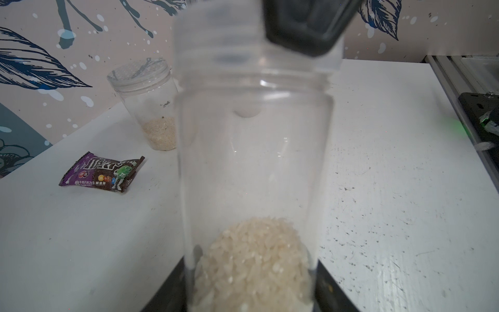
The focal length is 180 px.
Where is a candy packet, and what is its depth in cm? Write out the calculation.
Pixel: (96, 172)
Endpoints: (100, 188), (103, 158)
Span in the image = sqrt((103 - 100)**2 + (188 - 158)**2) = 30 px
True span ~ 4.5 cm
Distance = focal length * true span / span in the image = 180 * 4.5 / 30 = 27.0 cm
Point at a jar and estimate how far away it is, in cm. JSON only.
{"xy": [141, 80], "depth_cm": 23.3}
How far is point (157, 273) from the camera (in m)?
0.187
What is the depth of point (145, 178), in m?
0.275
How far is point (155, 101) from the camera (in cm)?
25.6
